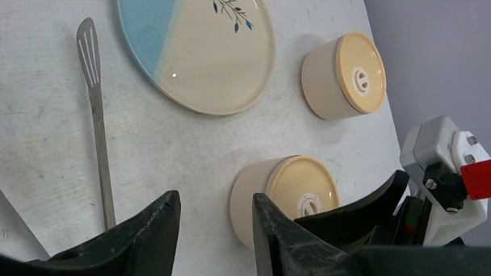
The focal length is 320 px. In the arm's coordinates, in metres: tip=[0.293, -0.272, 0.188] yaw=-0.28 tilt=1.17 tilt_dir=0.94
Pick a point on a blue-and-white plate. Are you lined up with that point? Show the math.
Blue-and-white plate: at (197, 23)
Where the gripper would land if lowered vertically: (101, 206)
Offset right in the image ≈ 0.087 m
Offset up in the image ≈ 0.205 m
Image right, in the arm's axes = (cos(yaw), sin(yaw)) = (cos(-0.28), sin(-0.28)) = (0.961, -0.276)
Image up, in the arm's axes = (-sin(yaw), cos(yaw)) = (0.276, 0.961)
Move = offset right × image right + offset up × image up = 0.087 × (0.961, -0.276) + 0.205 × (0.276, 0.961) = (0.140, 0.173) m
New position = tip + move = (0.293, -0.272) + (0.140, 0.173) = (0.433, -0.099) m
Length of the move = √(0.140² + 0.173²) = 0.223 m
Lined up (within 0.02 m)? 0.223 ≥ 0.02, so no
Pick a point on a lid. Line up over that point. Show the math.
Lid: at (360, 71)
Where the gripper would land if lowered vertically: (101, 206)
Offset right in the image ≈ 0.310 m
Offset up in the image ≈ 0.188 m
Image right, in the arm's axes = (cos(yaw), sin(yaw)) = (cos(-0.28), sin(-0.28)) = (0.961, -0.276)
Image up, in the arm's axes = (-sin(yaw), cos(yaw)) = (0.276, 0.961)
Move = offset right × image right + offset up × image up = 0.310 × (0.961, -0.276) + 0.188 × (0.276, 0.961) = (0.350, 0.095) m
New position = tip + move = (0.293, -0.272) + (0.350, 0.095) = (0.643, -0.177) m
Length of the move = √(0.350² + 0.095²) = 0.363 m
Lined up before the move (within 0.02 m)? 0.363 ≥ 0.02, so no
